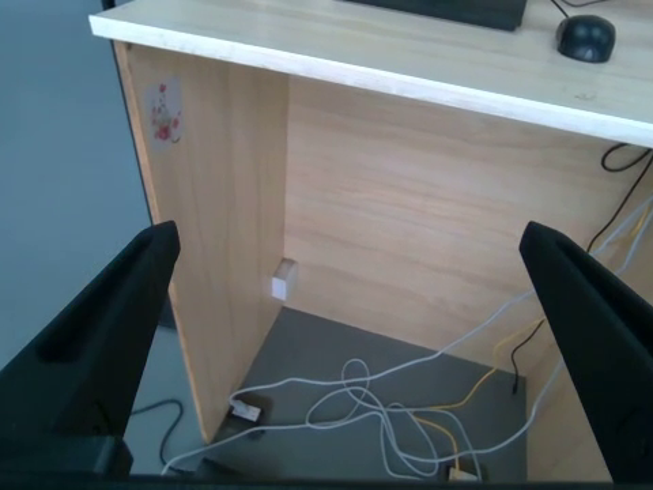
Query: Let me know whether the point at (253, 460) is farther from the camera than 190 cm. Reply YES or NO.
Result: NO
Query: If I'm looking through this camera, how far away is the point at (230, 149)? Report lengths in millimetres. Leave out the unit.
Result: 771
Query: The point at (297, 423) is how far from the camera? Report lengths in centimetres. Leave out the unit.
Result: 115.2
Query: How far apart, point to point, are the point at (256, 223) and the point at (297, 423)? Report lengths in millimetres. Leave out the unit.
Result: 535
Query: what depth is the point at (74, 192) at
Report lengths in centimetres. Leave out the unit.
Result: 159.8
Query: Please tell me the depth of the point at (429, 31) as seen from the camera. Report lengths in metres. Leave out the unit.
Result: 0.492
